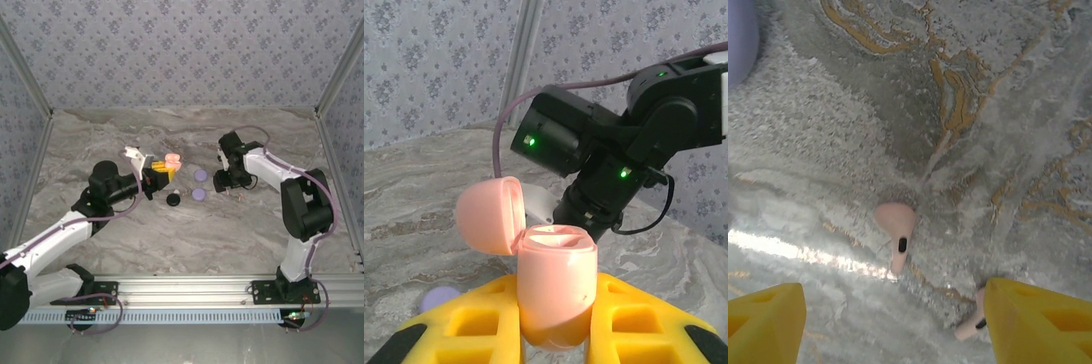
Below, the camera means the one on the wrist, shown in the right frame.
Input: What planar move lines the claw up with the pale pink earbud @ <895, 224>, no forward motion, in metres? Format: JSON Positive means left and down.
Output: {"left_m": -0.001, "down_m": -0.008}
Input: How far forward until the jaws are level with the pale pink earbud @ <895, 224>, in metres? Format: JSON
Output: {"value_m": 0.027}
